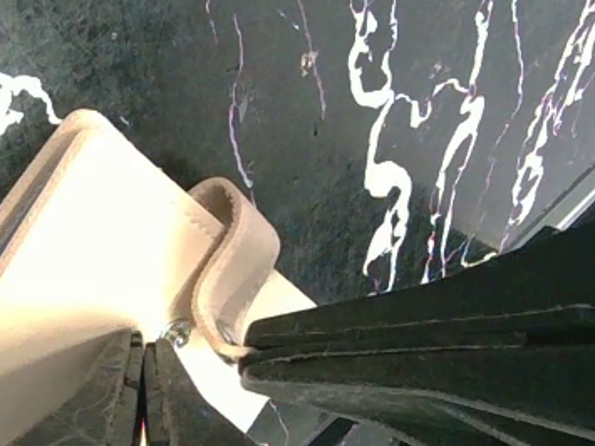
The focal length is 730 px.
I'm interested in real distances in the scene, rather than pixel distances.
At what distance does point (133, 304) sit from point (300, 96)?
0.223 ft

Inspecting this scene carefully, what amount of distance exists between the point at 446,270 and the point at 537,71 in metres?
0.083

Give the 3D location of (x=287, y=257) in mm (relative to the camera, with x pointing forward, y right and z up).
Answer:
(206, -4, -10)

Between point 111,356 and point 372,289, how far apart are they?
150 millimetres

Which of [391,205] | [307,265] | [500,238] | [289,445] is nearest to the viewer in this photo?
[307,265]

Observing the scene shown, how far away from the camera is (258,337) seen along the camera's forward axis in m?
0.144

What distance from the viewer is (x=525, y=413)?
4.40 inches

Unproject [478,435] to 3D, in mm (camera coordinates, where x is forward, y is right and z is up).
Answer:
(149, 35, -42)

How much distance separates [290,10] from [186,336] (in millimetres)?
73

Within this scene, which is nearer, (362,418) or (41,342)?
(41,342)

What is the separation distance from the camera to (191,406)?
100 mm

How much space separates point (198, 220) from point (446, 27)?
109 mm

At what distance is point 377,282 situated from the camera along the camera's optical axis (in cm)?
26.3

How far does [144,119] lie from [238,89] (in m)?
0.026

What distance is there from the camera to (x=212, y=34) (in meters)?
0.144

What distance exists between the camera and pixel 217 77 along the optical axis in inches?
5.95

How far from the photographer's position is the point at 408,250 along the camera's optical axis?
0.888ft

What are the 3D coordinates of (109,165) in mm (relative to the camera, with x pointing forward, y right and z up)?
(122, -32, 10)

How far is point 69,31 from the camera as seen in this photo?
0.117 meters

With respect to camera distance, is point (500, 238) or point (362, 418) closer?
point (362, 418)

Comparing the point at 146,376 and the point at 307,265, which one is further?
the point at 307,265

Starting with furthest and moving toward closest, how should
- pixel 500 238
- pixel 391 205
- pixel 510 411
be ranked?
1. pixel 500 238
2. pixel 391 205
3. pixel 510 411

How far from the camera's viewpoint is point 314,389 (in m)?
0.137
